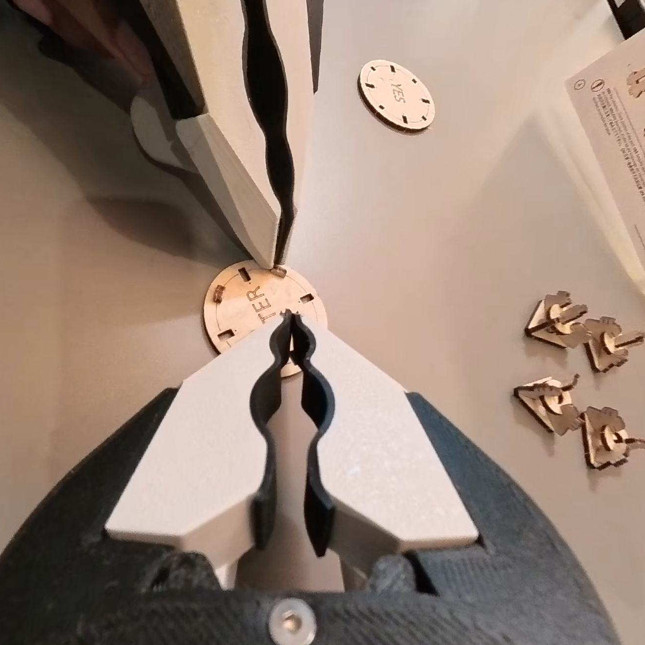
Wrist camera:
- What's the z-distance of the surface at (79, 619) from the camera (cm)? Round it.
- 5 cm
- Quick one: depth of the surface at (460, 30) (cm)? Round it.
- 33 cm
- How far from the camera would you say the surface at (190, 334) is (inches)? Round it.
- 6 in
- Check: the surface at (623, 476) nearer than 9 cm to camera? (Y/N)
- N
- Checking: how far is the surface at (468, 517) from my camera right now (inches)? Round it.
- 3 in
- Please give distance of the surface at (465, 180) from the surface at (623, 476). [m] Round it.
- 0.19 m
